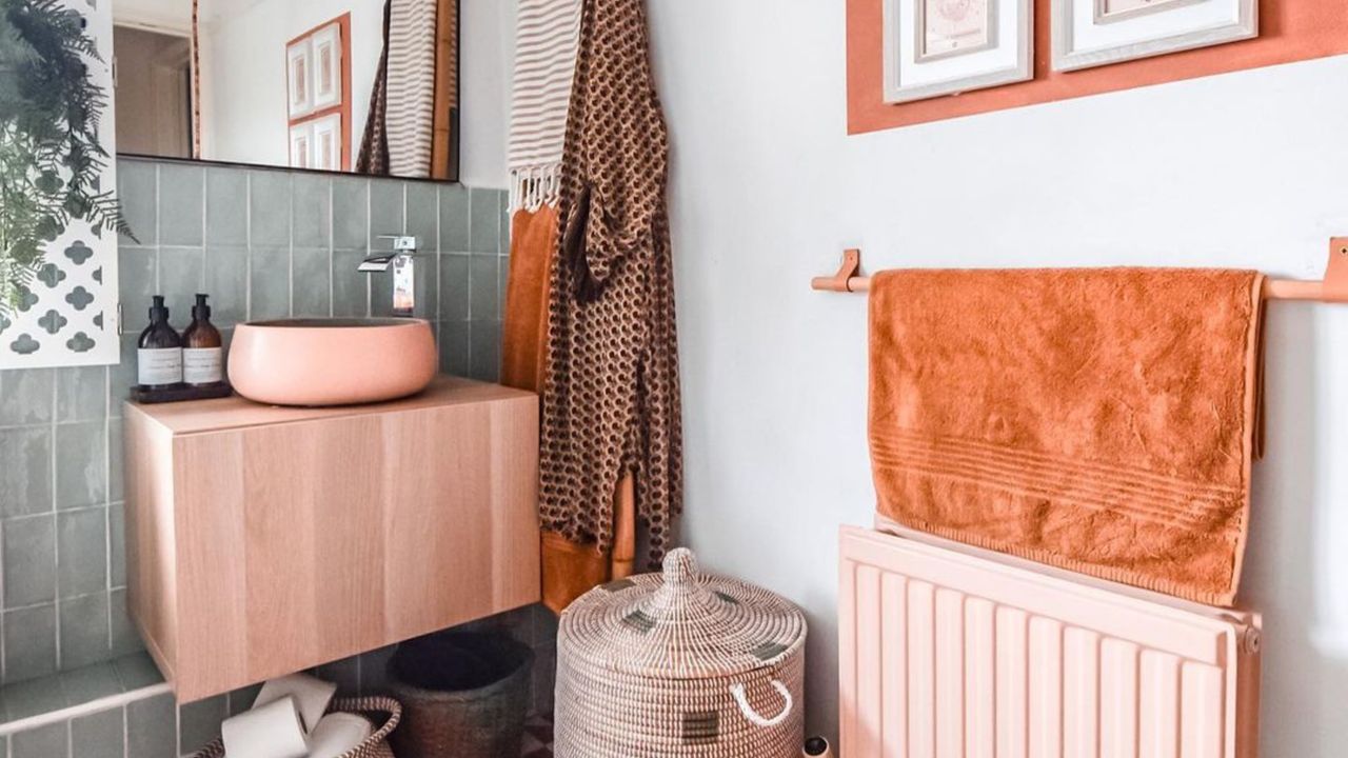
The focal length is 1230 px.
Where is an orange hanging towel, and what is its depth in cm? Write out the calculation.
Position in the image: (1072, 417)
Endpoints: (872, 368), (1250, 460)
Size in the image = sqrt((1250 - 872)**2 + (460 - 368)**2) = 389 px
Actual size ~ 59.9 cm
Depth = focal length * actual size / size in the image = 1230 * 59.9 / 389 = 189.4 cm
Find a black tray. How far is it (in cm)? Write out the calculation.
Position in the image: (181, 393)
Endpoints: (131, 396), (234, 392)
Size in the image = sqrt((234 - 131)**2 + (396 - 392)**2) = 103 px
Actual size ~ 20.2 cm
Depth = focal length * actual size / size in the image = 1230 * 20.2 / 103 = 241.2 cm
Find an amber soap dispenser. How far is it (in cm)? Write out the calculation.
Position in the image: (202, 350)
Endpoints: (198, 293), (203, 386)
Size in the image = sqrt((203 - 198)**2 + (386 - 293)**2) = 93 px
Actual size ~ 18.7 cm
Depth = focal length * actual size / size in the image = 1230 * 18.7 / 93 = 247.3 cm
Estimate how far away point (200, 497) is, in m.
2.148
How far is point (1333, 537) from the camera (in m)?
1.735
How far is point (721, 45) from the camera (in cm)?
243.4
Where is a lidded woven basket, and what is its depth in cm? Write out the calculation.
Position in the image: (681, 670)
Endpoints: (557, 672), (803, 666)
Size in the image = sqrt((803 - 557)**2 + (672 - 666)**2) = 246 px
Actual size ~ 43.5 cm
Depth = focal length * actual size / size in the image = 1230 * 43.5 / 246 = 217.5 cm
